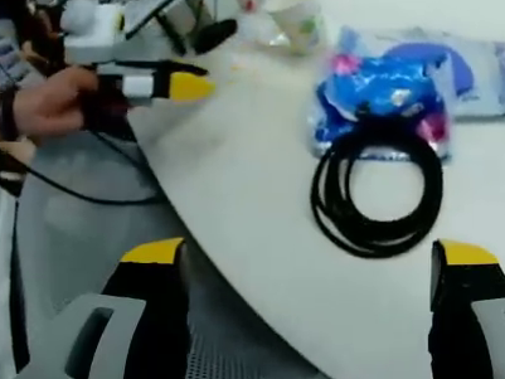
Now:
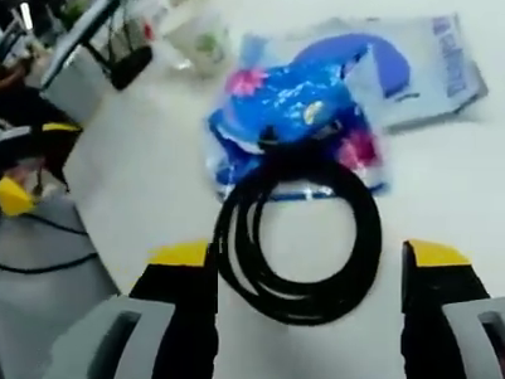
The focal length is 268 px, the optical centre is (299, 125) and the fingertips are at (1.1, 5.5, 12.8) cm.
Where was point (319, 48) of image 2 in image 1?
[404, 49]
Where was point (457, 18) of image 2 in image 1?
out of view
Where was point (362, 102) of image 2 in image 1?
[442, 94]
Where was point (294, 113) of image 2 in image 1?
[386, 95]
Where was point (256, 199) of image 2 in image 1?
[346, 156]
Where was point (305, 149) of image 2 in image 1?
[392, 122]
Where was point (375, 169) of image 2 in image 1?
[444, 144]
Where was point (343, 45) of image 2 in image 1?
[424, 51]
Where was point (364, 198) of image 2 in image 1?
[434, 165]
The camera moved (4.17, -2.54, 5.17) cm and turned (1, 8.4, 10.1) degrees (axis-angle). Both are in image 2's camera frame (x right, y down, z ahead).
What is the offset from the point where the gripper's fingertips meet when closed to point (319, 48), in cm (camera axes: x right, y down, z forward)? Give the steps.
Same point in image 1: (404, 49)
Lens distortion: too large to triangulate
Depth by eye ≈ 23.2 cm
Right of the camera ≈ 1.8 cm
Down from the camera ≈ -6.9 cm
Offset = (right, down, depth) - fingertips = (1.8, -6.9, 23.2) - (1.1, 5.5, 12.8) = (0.7, -12.4, 10.4) cm
Would closing now pinch that exact spot? no
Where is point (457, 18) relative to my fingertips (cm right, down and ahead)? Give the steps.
Same point in image 1: out of view, so can't triangulate
Depth by eye ≈ 18.1 cm
Right of the camera ≈ 13.2 cm
Down from the camera ≈ -8.9 cm
Offset = (right, down, depth) - fingertips = (13.2, -8.9, 18.1) - (1.1, 5.5, 12.8) = (12.1, -14.4, 5.3) cm
Would closing now pinch that exact spot? no
